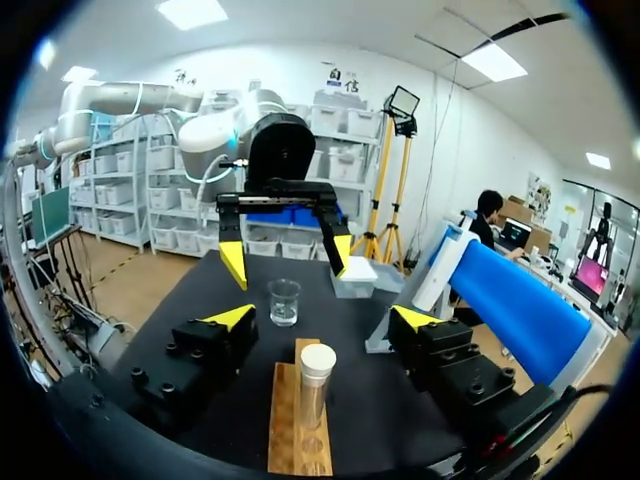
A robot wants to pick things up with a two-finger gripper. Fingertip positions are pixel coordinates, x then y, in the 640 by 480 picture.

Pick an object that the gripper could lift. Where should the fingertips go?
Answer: [[262, 298], [304, 300]]

